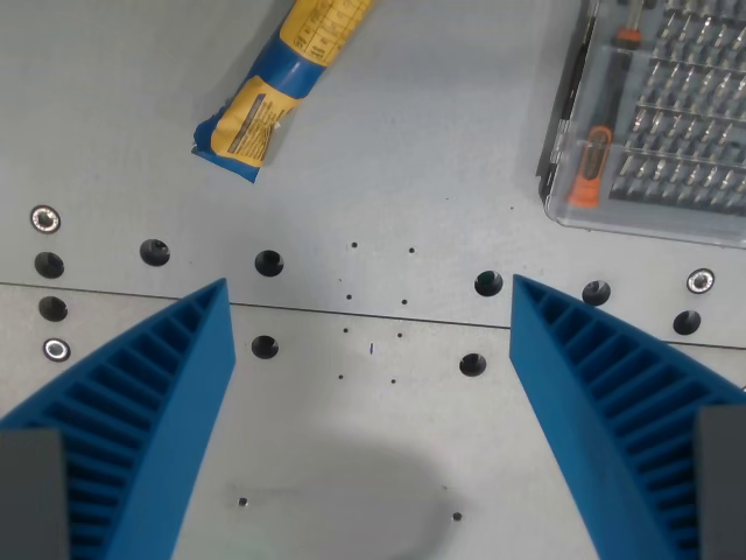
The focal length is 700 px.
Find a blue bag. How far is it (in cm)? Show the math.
Location: (280, 88)
Edge pixels: (256, 58), (308, 94)
Span in pixels = √((308 - 256)² + (94 - 58)²) = 63 px
True span ≈ 3.2 cm
Depth = focal length · true span / span in pixels = 700 · 3.2 / 63 = 35.6 cm
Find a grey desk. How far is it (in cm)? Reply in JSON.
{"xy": [385, 175], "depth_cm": 42.5}
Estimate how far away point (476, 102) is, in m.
0.406
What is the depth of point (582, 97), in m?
0.393
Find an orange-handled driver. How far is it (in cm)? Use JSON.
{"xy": [591, 163], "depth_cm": 40.5}
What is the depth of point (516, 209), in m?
0.436
